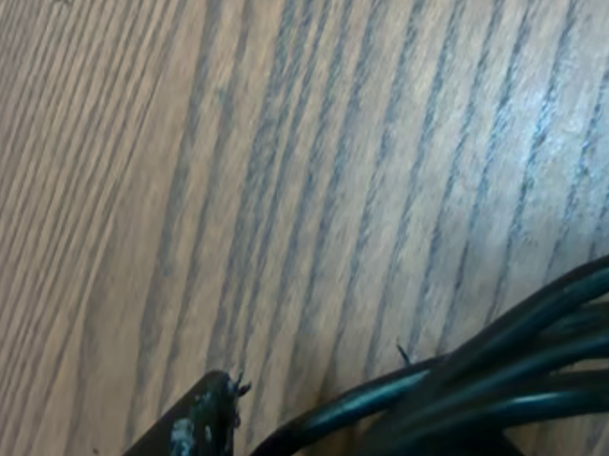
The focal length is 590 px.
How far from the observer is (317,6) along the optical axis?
0.426 feet

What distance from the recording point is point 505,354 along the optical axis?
9.0cm

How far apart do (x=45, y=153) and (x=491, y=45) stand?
0.125 m

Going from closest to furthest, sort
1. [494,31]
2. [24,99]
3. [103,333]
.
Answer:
[494,31] < [103,333] < [24,99]

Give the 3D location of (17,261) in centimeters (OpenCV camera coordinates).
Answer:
(-8.1, 0.9, 17.0)

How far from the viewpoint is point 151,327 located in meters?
0.145

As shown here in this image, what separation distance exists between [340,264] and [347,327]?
0.51 inches

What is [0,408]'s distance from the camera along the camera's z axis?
169 millimetres

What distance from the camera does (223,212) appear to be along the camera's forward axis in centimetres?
13.8

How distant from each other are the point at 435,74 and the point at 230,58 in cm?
5.2

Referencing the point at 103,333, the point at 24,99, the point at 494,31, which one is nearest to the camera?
the point at 494,31

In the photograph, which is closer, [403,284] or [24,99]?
[403,284]

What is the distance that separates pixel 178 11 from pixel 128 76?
0.072 ft

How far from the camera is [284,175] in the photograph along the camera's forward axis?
0.131 m

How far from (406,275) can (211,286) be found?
0.048 metres

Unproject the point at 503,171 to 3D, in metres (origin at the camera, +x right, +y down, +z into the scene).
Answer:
(0.038, -0.011, 0.108)

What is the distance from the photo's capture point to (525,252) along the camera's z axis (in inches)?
4.14

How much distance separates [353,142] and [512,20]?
40 mm

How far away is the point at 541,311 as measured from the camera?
3.58 inches

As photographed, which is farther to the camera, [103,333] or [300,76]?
[103,333]

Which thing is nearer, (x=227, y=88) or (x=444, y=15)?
(x=444, y=15)

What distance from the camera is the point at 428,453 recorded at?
3.41 inches

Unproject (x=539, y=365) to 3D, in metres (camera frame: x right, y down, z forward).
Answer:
(0.035, 0.020, 0.086)
